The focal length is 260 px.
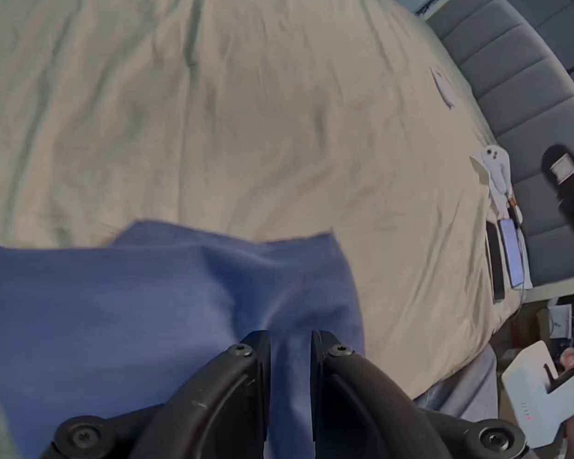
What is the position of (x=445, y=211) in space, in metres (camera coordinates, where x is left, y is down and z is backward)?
(-0.238, -0.025, -0.349)

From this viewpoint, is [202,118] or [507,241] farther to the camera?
[507,241]

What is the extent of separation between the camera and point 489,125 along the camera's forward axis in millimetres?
643

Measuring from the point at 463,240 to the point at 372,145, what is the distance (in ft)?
0.71

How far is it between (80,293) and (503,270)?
669mm

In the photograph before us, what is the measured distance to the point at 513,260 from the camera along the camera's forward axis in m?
0.46

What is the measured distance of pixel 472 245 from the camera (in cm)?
36.8

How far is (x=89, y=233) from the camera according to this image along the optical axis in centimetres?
14.4

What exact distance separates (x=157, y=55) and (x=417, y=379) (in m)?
0.43

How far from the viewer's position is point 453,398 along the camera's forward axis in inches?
11.13

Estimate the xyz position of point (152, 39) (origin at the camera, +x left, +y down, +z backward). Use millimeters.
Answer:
(141, -196, -203)

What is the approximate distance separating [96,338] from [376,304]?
23.2 centimetres

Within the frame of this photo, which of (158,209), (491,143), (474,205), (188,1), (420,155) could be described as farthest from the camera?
(491,143)

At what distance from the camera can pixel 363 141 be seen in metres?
0.30

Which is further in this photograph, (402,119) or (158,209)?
(402,119)

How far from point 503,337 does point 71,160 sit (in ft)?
7.26

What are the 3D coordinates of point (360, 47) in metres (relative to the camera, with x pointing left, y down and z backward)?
(-0.131, -0.327, -0.388)

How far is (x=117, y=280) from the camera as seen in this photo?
146 millimetres

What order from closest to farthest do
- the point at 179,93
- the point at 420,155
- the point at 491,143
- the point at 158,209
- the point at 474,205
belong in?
the point at 158,209
the point at 179,93
the point at 420,155
the point at 474,205
the point at 491,143

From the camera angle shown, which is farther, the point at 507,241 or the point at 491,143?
the point at 491,143

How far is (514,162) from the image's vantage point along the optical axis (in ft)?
1.91

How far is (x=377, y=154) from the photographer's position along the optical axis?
306mm

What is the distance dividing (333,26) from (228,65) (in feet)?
0.90
